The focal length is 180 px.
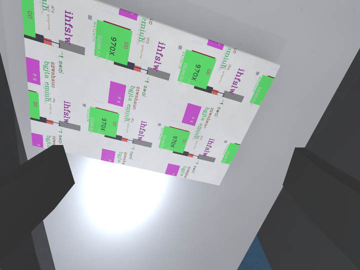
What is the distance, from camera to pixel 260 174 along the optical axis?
0.23 m

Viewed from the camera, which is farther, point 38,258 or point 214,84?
point 38,258

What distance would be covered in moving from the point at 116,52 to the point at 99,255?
12.60 inches

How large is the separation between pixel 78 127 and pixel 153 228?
18.8 cm

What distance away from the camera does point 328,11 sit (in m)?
0.15

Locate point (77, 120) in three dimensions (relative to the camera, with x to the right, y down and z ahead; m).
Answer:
(-0.097, -0.014, 0.168)

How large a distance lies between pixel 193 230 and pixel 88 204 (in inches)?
6.28

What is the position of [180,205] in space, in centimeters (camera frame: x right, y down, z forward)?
(0.0, 9.9, 24.9)

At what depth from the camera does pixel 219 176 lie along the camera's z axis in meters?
0.20

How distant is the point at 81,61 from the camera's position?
0.475 feet

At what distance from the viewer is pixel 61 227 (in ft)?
0.86

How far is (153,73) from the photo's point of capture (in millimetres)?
151

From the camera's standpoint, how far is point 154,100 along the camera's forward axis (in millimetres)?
161

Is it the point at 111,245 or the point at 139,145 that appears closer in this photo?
the point at 139,145

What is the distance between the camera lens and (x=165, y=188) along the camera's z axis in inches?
9.26

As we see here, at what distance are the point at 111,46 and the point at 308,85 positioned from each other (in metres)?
0.19

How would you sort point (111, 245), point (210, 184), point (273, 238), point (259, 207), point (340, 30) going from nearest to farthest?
point (340, 30)
point (210, 184)
point (259, 207)
point (111, 245)
point (273, 238)
